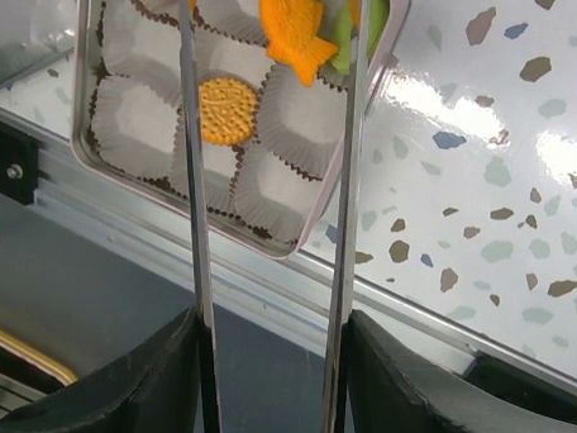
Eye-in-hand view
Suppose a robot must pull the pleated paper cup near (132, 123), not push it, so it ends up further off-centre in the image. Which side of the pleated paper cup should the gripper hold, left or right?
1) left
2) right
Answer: 1) left
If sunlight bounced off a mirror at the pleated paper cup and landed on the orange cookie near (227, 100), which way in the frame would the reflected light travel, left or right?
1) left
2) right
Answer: 2) right
